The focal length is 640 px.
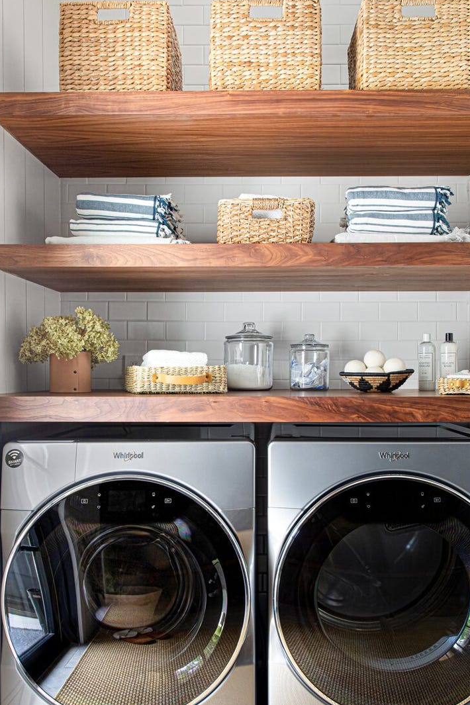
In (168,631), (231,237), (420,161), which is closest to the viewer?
(168,631)

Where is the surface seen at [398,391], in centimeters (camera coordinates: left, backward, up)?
(-54, -207, -13)

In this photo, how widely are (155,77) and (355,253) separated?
0.73 metres

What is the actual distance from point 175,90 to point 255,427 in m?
1.11

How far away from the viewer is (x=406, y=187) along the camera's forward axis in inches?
78.3

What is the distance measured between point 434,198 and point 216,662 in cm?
136

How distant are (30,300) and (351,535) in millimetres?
1256

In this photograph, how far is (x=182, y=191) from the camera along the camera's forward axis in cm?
234

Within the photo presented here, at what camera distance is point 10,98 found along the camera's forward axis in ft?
5.82

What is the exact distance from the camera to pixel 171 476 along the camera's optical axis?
153 cm

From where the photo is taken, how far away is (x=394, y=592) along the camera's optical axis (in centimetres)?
149

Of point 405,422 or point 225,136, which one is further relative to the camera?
point 225,136

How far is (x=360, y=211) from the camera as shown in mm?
1832

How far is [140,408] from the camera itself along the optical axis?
1588 mm

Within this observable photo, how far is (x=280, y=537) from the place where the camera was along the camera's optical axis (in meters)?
1.51

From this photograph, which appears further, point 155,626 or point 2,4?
point 2,4

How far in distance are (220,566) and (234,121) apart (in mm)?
1200

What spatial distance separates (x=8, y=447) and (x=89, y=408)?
216 mm

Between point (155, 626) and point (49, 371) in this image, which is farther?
point (49, 371)

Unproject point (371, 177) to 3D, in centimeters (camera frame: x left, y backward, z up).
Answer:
(-49, -230, 62)

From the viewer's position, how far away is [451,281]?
2.07 meters

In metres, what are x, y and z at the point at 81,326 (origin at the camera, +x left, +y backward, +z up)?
(0.45, -1.90, 0.08)

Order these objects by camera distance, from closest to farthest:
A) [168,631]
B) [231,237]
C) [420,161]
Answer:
[168,631] → [231,237] → [420,161]
